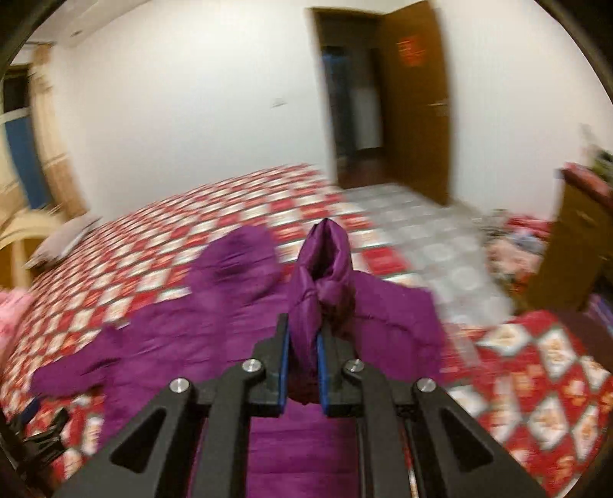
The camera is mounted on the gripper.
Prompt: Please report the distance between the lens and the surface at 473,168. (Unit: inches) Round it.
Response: Roughly 49 in.

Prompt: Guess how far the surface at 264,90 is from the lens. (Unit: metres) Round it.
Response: Roughly 1.53 m.

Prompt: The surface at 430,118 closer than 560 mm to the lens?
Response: Nope.

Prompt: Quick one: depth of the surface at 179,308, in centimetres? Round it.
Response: Roughly 44 cm.

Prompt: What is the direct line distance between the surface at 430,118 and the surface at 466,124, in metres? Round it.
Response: Roughly 0.34 m.

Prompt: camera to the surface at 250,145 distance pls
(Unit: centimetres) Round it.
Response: Roughly 177 cm.

